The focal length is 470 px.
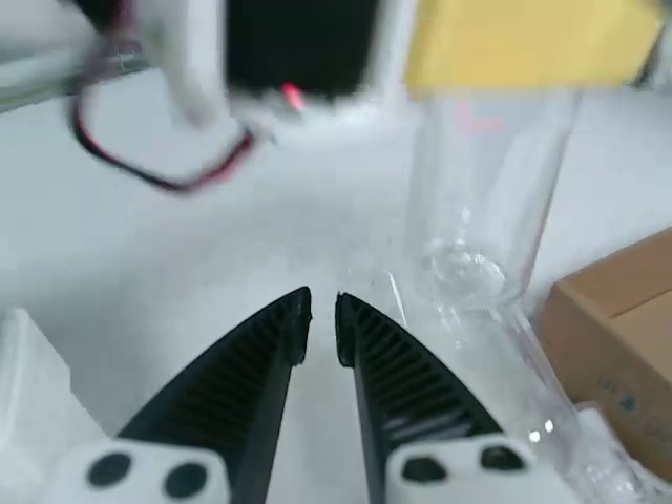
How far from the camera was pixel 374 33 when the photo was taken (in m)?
0.097

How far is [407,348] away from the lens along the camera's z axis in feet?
0.354

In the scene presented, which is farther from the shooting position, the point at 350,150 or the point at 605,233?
the point at 350,150

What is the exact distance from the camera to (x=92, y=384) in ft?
0.819

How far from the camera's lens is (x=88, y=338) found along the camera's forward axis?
0.275 metres

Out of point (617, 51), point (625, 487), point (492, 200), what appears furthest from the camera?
point (492, 200)

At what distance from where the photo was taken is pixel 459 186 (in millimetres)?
371

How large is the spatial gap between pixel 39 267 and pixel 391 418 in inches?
12.85

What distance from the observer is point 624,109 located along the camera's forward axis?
0.453m

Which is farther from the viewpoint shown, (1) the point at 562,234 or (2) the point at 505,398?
(1) the point at 562,234

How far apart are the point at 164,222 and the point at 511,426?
278 mm

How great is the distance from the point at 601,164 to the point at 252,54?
357 millimetres

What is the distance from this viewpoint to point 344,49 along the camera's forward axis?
99 millimetres

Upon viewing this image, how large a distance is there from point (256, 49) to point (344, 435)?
178 mm

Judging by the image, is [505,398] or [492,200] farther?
[492,200]

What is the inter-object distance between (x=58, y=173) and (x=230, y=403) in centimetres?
42.6

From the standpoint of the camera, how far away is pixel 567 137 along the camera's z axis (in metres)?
0.418

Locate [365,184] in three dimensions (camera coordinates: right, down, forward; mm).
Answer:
(16, -55, 383)

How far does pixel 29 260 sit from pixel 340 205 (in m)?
0.224

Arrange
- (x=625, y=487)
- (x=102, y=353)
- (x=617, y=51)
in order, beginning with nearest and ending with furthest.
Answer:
(x=617, y=51), (x=625, y=487), (x=102, y=353)

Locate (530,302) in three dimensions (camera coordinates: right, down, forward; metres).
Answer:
(0.107, 0.029, 0.275)

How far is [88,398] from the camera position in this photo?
244mm

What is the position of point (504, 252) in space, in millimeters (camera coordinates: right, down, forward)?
(103, 0, 309)
